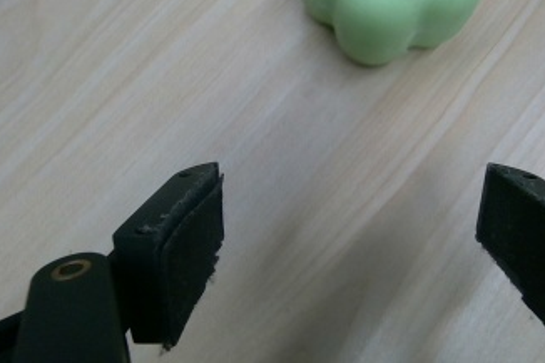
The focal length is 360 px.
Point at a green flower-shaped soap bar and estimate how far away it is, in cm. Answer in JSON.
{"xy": [397, 5], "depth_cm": 11.4}
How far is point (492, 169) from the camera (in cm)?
9.0
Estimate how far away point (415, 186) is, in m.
0.13
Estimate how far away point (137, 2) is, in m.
0.16
